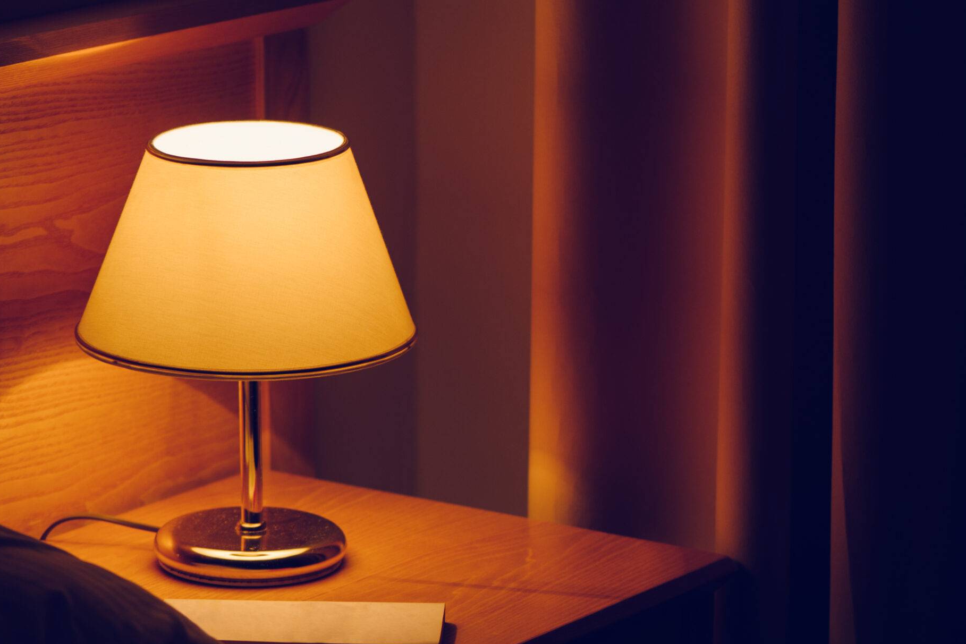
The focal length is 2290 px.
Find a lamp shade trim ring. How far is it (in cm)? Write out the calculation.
Position in the image: (244, 376)
Edges: (78, 344), (402, 355)
Apparent size = sqrt((402 - 78)^2 + (355 - 344)^2) = 324 px
True size: about 23.6 cm
Distance = focal length * true size / apparent size = 2290 * 23.6 / 324 = 166.8 cm
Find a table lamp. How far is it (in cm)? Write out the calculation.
Position in the image: (247, 312)
Edges: (247, 124), (251, 585)
Apparent size = sqrt((251 - 247)^2 + (585 - 124)^2) = 461 px
True size: about 33.7 cm
Distance = focal length * true size / apparent size = 2290 * 33.7 / 461 = 167.4 cm
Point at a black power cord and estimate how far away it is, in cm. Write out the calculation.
Position in the image: (99, 518)
Edges: (45, 527), (156, 526)
Apparent size = sqrt((156 - 45)^2 + (527 - 526)^2) = 111 px
True size: about 8.8 cm
Distance = focal length * true size / apparent size = 2290 * 8.8 / 111 = 181.5 cm
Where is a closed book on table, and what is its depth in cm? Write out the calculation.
Position in the image: (323, 635)
Edges: (168, 602), (440, 643)
Apparent size = sqrt((440 - 168)^2 + (643 - 602)^2) = 275 px
True size: about 19.1 cm
Distance = focal length * true size / apparent size = 2290 * 19.1 / 275 = 159.1 cm
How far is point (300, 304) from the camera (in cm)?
166.6
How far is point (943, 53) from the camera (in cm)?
170.2
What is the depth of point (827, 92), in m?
1.782
